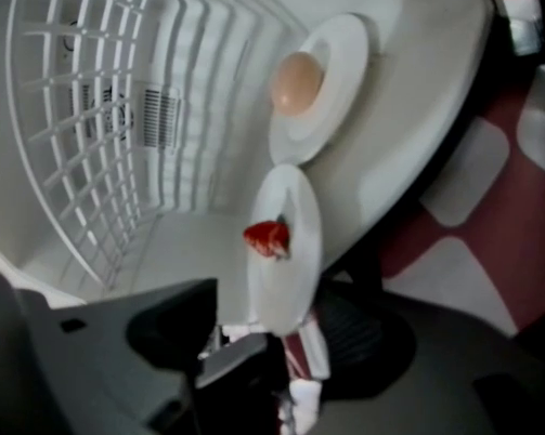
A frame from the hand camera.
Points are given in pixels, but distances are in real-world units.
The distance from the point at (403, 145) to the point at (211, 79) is twenty-two centimetres.
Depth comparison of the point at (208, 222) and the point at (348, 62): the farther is the point at (208, 222).
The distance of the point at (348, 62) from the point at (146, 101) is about twenty-four centimetres.
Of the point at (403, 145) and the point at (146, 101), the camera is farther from the point at (146, 101).
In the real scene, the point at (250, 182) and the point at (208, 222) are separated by twelve centimetres, point to point.
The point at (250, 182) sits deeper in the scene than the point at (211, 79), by twelve centimetres.
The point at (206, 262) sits twenty-six centimetres from the camera.
